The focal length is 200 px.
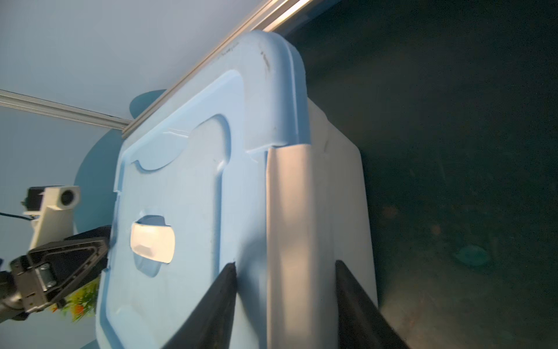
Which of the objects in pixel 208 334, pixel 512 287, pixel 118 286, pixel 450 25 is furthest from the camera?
pixel 118 286

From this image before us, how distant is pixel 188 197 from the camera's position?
0.479 ft

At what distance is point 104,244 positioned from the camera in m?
0.25

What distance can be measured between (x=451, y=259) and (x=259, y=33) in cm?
23.2

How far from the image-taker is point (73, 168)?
0.65 metres

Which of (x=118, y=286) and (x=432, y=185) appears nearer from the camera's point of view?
(x=432, y=185)

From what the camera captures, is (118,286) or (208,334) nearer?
(208,334)

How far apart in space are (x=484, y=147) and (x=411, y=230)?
9.2 cm

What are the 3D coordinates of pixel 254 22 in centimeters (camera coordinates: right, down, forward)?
(-4.1, -20.0, 30.4)

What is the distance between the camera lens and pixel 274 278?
8.5 cm

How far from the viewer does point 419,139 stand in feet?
0.66

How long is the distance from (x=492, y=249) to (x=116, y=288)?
37.9 cm

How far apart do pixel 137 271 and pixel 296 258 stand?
195mm

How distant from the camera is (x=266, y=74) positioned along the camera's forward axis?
0.10 m

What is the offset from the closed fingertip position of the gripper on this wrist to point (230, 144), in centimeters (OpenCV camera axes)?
(-3.0, -6.0, 2.6)

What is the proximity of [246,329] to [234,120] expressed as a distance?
0.10 meters

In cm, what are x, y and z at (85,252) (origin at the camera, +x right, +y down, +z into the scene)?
(-24.8, 11.0, 24.8)

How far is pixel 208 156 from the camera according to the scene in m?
0.13

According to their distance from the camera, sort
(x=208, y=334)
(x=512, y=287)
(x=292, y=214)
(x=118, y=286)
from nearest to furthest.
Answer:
(x=208, y=334)
(x=292, y=214)
(x=512, y=287)
(x=118, y=286)

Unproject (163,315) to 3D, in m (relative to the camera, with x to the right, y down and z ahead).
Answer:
(-0.090, 0.111, 0.149)

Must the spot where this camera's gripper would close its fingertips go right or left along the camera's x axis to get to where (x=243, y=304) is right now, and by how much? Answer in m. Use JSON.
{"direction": "left", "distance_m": 0.018}

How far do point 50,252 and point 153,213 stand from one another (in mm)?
163

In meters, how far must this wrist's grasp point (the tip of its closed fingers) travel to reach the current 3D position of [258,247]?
0.01

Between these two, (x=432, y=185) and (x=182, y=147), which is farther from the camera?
(x=432, y=185)

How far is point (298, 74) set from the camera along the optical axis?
4.06 inches

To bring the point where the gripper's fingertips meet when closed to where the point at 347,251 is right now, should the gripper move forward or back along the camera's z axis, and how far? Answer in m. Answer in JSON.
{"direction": "forward", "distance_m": 0.040}

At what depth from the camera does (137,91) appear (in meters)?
0.54
